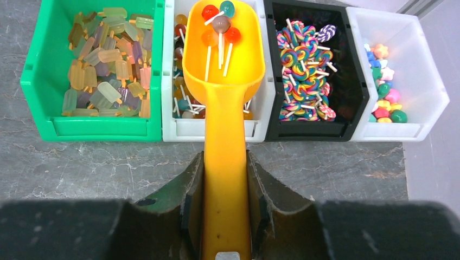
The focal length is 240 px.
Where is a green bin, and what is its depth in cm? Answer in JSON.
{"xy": [50, 56], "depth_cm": 23.4}
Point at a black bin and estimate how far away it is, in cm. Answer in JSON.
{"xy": [349, 97], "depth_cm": 30.3}
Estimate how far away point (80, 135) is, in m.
0.24
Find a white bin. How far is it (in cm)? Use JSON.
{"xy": [390, 29], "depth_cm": 35.1}
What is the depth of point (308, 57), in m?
0.32
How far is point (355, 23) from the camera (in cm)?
31.2
